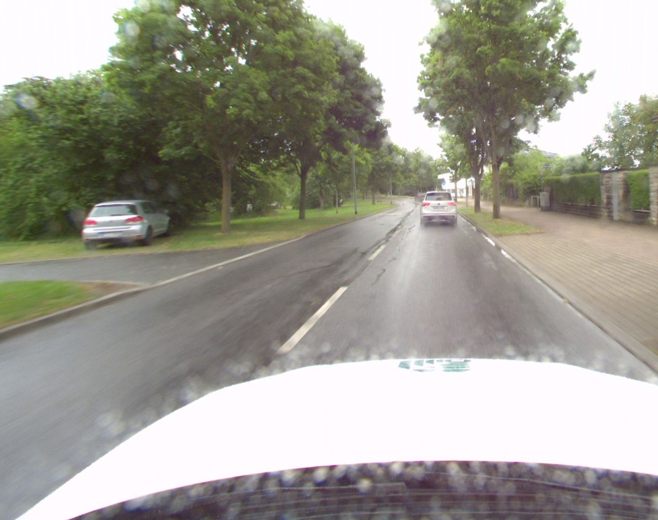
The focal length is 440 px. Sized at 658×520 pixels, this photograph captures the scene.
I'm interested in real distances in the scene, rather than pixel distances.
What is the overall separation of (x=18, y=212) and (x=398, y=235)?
15503mm

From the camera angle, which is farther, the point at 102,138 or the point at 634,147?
the point at 634,147

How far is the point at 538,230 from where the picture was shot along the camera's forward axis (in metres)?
13.8

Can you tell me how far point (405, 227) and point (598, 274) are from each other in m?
12.7

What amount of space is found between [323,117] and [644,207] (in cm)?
1634

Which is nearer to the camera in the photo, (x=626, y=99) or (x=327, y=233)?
(x=327, y=233)

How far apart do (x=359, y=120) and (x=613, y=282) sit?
21.3 metres

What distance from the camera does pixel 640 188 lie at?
13.8 meters

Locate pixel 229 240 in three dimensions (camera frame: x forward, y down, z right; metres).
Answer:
(15.94, -0.71, -3.07)

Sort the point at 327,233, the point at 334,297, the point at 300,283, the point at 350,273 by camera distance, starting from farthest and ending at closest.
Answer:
1. the point at 327,233
2. the point at 350,273
3. the point at 300,283
4. the point at 334,297

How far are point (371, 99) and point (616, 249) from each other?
62.5 ft

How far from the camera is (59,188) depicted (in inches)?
756

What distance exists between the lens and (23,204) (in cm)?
1862

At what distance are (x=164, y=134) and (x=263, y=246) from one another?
7.67 m

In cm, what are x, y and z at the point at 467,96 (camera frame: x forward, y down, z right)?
(1819, -708, 611)

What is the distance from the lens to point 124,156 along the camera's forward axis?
1796 cm

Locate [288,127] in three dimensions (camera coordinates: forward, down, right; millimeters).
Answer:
(19212, -5574, -1610)

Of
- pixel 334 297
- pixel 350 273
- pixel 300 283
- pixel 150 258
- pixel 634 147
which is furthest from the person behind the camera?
pixel 634 147

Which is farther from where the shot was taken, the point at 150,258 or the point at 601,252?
the point at 150,258

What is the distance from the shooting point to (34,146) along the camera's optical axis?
67.4ft

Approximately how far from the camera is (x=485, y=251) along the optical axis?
10.9 meters

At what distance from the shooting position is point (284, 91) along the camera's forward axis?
52.5 ft

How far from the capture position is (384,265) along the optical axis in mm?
9537
